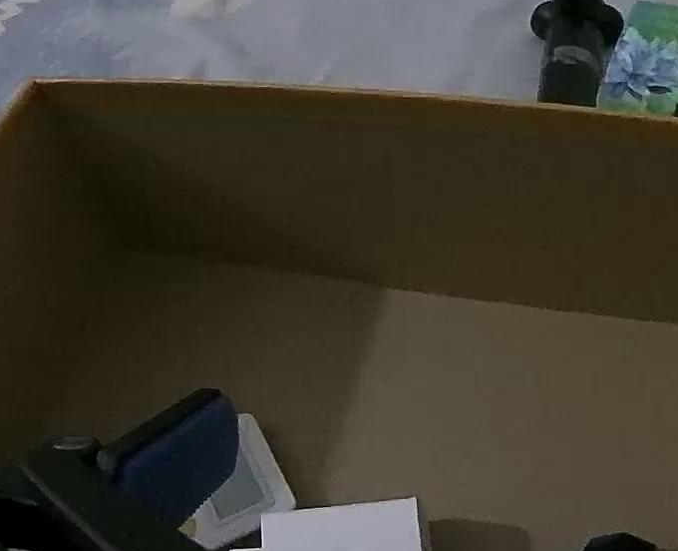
Locate a black knobbed cylinder with one point.
Answer:
(574, 36)
For this image, determine the depth of pixel (388, 209). Answer in cm. Digits only.
Answer:
28.7
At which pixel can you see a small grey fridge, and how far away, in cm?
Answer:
No small grey fridge visible.
